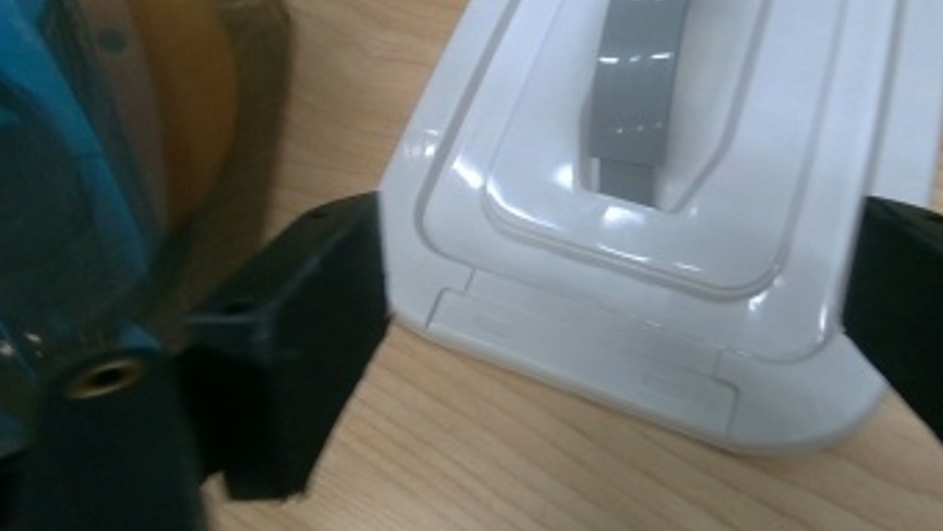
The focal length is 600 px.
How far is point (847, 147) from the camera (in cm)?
20.0
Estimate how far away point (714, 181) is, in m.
0.20
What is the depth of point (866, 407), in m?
0.16
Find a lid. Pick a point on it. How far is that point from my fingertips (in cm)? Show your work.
Where the fingertips would meet: at (602, 236), depth ~ 11.2 cm
Lid: at (640, 264), depth ~ 19.3 cm
Forward = object depth - fingertip depth = 19.3 - 11.2 = 8.1 cm
Right of the fingertips ~ 1.8 cm
Down from the fingertips ~ 1.4 cm
Distance = sqrt(forward**2 + right**2 + down**2) = sqrt(8.1**2 + 1.8**2 + 1.4**2) = 8.4 cm
